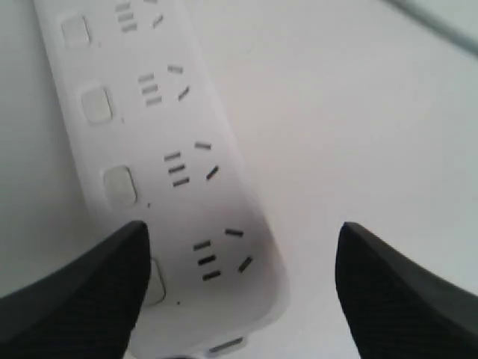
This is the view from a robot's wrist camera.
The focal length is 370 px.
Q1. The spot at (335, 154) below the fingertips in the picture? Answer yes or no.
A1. No

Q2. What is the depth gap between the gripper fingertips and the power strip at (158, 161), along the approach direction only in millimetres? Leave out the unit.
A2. 53

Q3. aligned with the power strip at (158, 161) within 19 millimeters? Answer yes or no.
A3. No

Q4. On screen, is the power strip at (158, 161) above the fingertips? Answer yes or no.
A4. Yes

